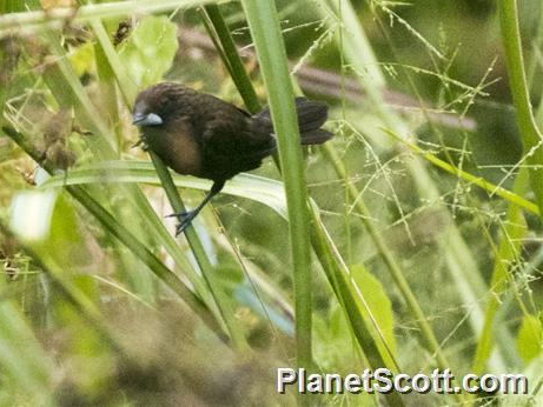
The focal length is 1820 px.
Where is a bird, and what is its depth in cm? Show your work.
Pixel: (212, 134)
Edges: (134, 125), (330, 137)
Size in pixels = √((330 - 134)² + (137 - 125)²) = 196 px
Physical size ≈ 10.0 cm
Depth = focal length × physical size / size in pixels = 1820 × 10.0 / 196 = 92.9 cm
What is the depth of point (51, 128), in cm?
77.8
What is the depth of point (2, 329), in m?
0.680
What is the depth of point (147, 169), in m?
0.864
